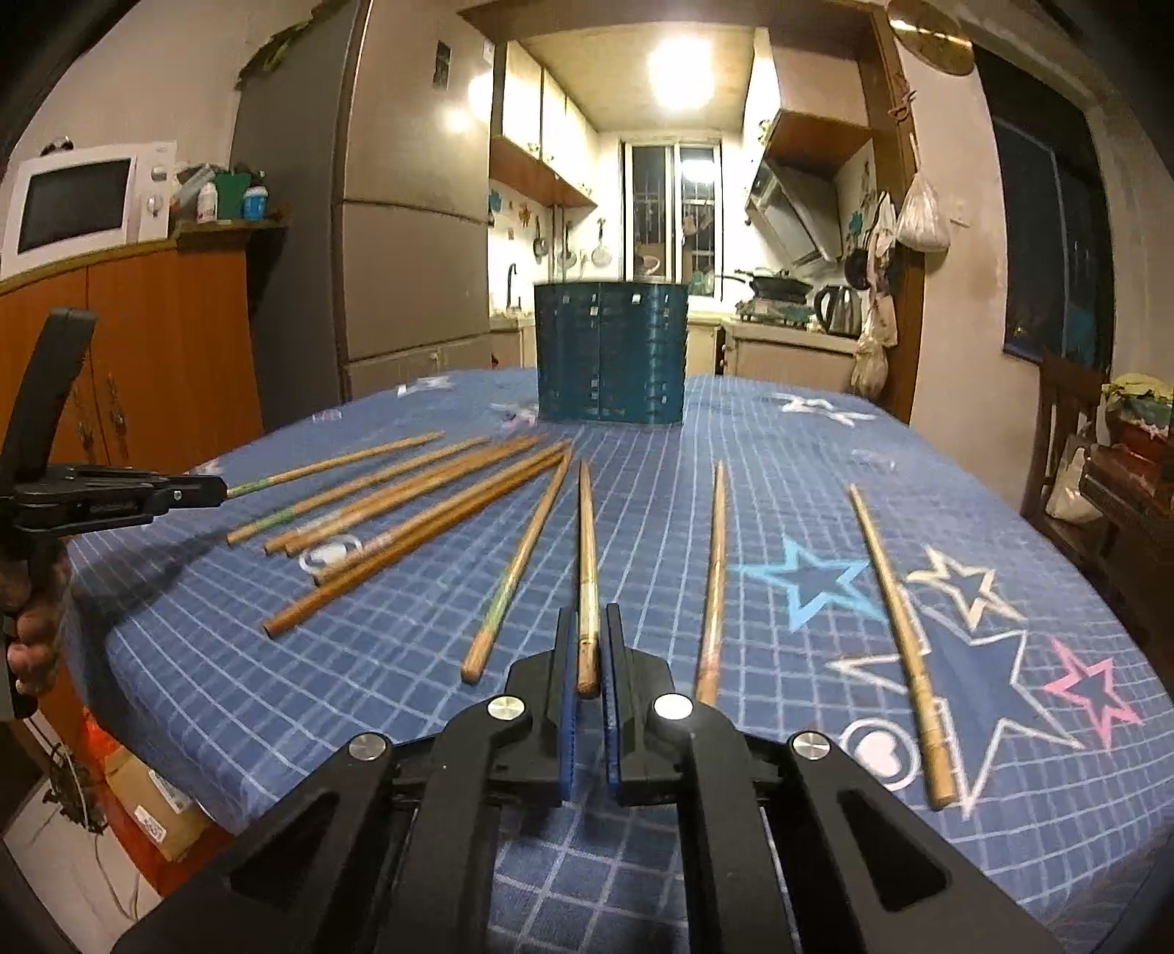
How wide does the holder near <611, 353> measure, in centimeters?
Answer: 14.4 centimeters
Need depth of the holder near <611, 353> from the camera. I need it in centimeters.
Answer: 39.7 centimeters
